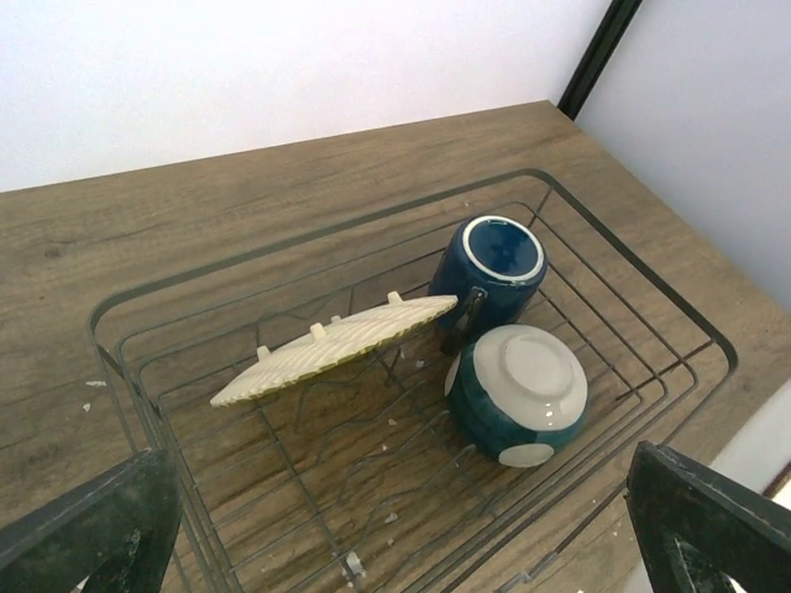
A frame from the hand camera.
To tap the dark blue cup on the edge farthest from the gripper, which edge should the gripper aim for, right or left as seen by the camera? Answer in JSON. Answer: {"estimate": "right"}
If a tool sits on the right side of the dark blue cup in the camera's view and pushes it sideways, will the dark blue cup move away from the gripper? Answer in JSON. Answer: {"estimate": "no"}
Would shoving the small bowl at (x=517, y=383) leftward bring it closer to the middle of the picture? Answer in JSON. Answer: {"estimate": "yes"}
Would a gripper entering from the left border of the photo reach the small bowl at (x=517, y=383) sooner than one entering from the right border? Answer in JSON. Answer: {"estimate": "no"}
